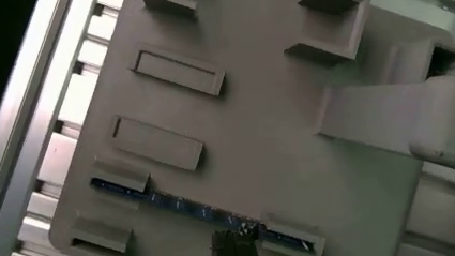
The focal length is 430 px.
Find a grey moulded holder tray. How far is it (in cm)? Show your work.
Position in the image: (202, 138)
Edge pixels: (96, 85), (416, 187)
Size in pixels = √((416 − 96)² + (187 − 85)²) = 336 px
Physical size ≈ 21.8 cm
Distance = focal length × physical size ÷ size in pixels = 430 × 21.8 ÷ 336 = 27.9 cm
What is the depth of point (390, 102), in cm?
17.6
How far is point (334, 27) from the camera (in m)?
0.269
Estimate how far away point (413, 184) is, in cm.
27.7
